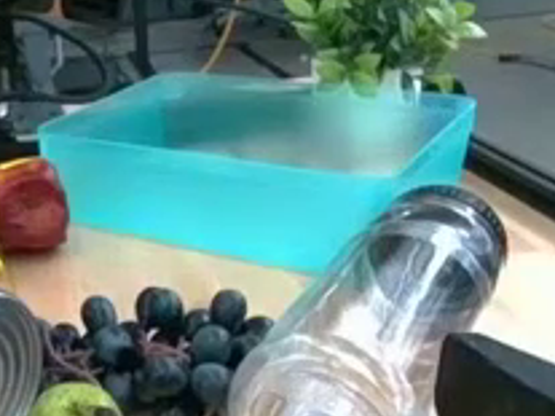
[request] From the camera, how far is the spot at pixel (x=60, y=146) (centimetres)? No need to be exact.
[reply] 58 centimetres
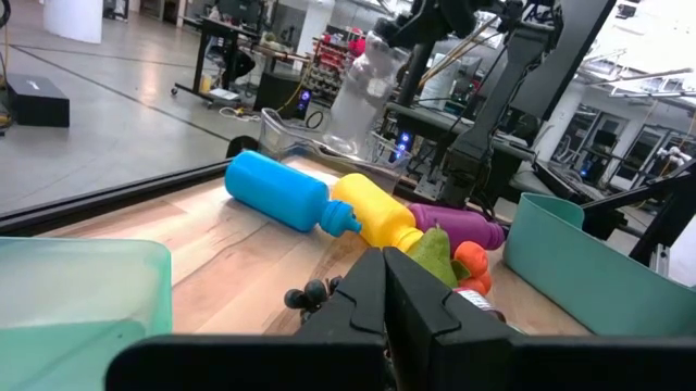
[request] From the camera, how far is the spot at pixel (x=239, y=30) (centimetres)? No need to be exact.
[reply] 397 centimetres
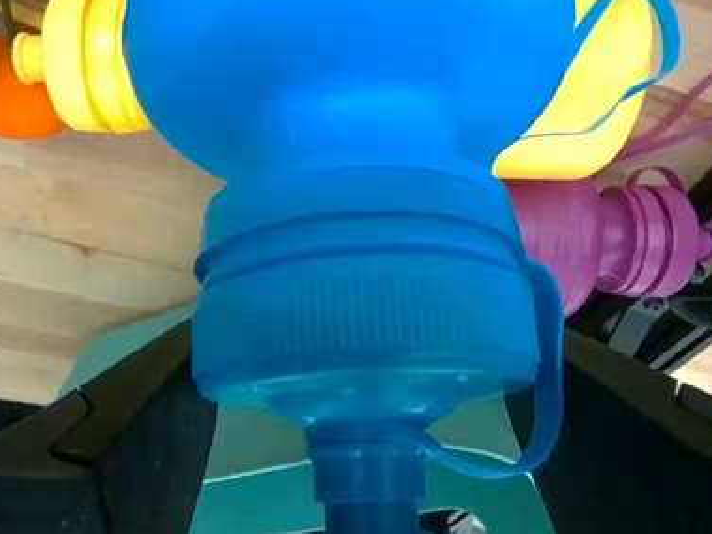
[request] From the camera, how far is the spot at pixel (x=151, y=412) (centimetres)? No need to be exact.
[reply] 7 centimetres
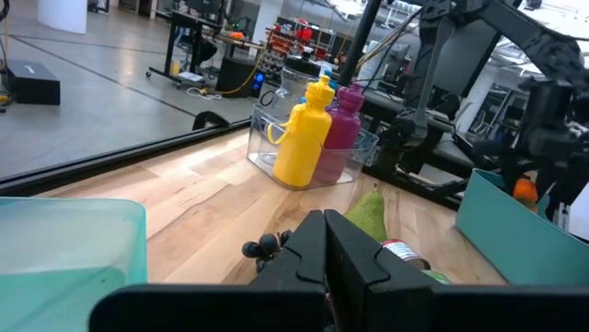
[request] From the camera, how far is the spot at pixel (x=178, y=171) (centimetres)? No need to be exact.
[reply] 45 centimetres
